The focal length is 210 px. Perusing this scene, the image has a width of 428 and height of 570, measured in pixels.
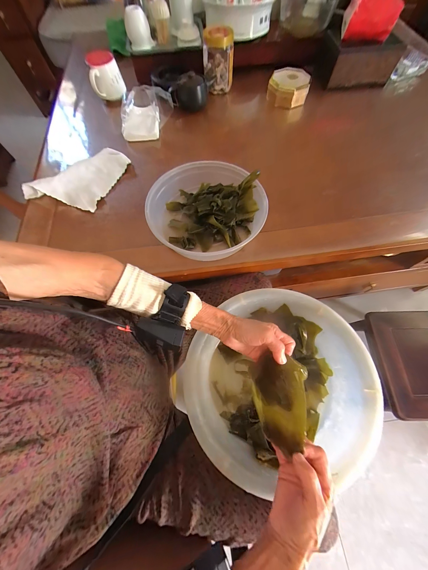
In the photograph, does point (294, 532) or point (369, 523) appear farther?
point (369, 523)

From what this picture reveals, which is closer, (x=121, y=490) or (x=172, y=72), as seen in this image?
(x=121, y=490)

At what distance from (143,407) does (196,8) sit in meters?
1.175

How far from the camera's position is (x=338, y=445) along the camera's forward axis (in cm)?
35.8

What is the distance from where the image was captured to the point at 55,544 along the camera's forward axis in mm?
248

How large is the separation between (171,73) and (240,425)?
97.8 cm

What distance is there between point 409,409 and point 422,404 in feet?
0.136

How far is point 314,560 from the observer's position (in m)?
0.599

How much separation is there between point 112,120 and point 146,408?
869 mm

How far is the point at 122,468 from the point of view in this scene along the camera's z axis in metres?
0.301

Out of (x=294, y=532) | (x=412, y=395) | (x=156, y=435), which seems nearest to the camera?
(x=294, y=532)

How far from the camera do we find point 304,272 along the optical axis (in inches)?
25.89

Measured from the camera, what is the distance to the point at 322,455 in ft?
0.932

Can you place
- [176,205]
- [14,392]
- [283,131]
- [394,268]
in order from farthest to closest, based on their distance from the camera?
[283,131] > [394,268] > [176,205] > [14,392]

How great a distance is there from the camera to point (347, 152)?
59.8 cm

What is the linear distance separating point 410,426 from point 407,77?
46.82 inches

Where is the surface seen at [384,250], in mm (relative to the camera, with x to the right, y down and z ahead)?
(371, -76, 462)

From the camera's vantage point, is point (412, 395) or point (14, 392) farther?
point (412, 395)

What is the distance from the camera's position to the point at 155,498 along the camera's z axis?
1.094 ft

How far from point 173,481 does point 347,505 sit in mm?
673

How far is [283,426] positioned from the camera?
1.006ft

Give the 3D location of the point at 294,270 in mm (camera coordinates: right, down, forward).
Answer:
(251, -45, 666)

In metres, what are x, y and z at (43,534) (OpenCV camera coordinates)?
(-0.162, 0.237, 0.201)
